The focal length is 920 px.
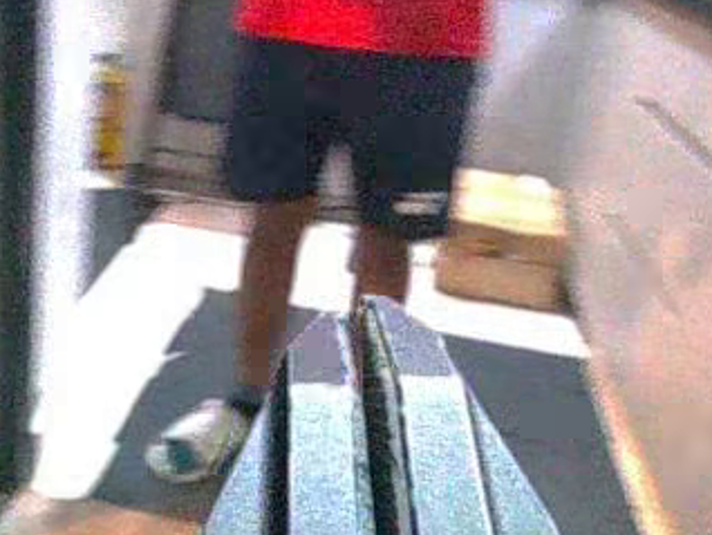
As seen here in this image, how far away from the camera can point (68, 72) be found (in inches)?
49.01

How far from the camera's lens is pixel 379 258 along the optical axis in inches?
58.65

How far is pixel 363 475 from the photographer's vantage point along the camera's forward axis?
0.276 feet

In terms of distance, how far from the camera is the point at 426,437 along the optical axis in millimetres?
83

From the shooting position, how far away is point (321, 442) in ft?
0.275

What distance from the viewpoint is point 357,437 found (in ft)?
0.283

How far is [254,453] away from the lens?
8.7cm
